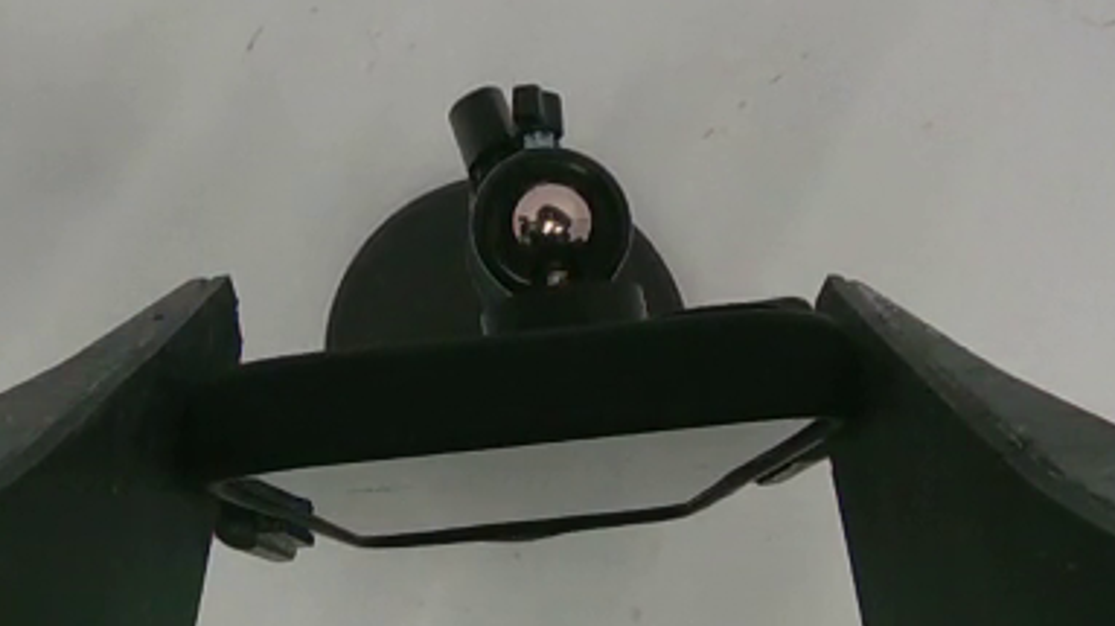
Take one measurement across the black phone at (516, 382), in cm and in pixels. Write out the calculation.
Real size ≈ 1.2 cm
Opposite edges: (512, 337), (522, 445)
Size in pixels = √((522 - 512)² + (445 - 337)²) = 108 px
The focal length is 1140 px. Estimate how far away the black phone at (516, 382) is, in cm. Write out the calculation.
Depth = focal length × real size / size in pixels = 1140 × 1.2 / 108 = 12.7 cm
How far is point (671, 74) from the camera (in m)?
0.393
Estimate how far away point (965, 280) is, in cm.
37.9
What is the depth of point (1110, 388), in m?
0.371
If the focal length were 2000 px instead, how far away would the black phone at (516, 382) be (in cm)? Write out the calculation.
Depth = focal length × real size / size in pixels = 2000 × 1.2 / 108 = 22.2 cm
